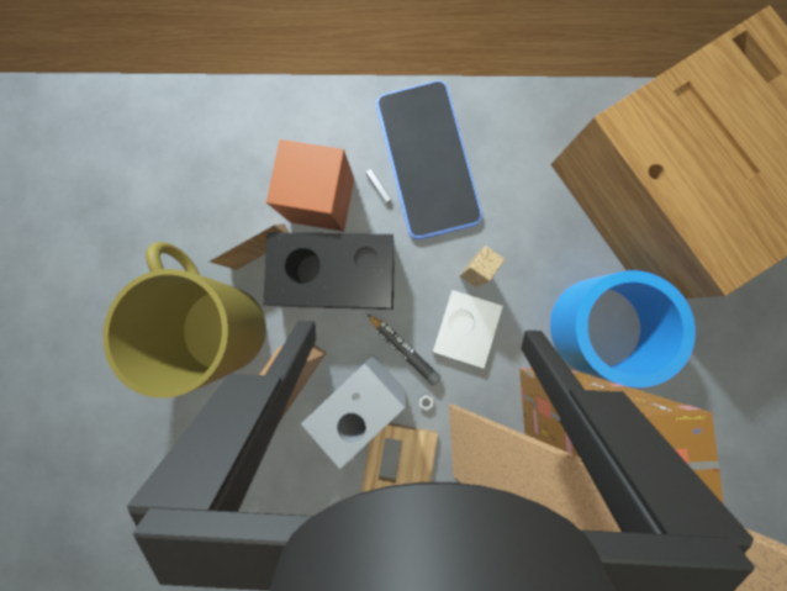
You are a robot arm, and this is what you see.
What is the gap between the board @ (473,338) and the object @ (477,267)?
10 mm.
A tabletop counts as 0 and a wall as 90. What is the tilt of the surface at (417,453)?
0 degrees.
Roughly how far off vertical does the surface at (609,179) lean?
0 degrees.
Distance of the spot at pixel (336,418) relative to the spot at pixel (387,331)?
92 mm.
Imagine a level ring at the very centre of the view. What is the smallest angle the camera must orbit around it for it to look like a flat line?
85 degrees.
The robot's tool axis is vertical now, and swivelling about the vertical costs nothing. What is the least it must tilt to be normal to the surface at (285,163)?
0 degrees.
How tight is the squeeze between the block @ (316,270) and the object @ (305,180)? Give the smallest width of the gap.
12 mm.
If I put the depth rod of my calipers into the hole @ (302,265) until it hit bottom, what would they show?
34 mm.
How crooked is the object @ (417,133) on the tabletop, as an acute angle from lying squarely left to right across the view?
76 degrees.
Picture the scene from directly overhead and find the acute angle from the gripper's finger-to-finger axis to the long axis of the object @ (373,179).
55 degrees.
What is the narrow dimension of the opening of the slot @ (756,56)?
14 mm.
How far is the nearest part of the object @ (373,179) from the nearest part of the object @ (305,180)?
12 mm.
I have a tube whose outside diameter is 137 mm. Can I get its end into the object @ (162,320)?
No.
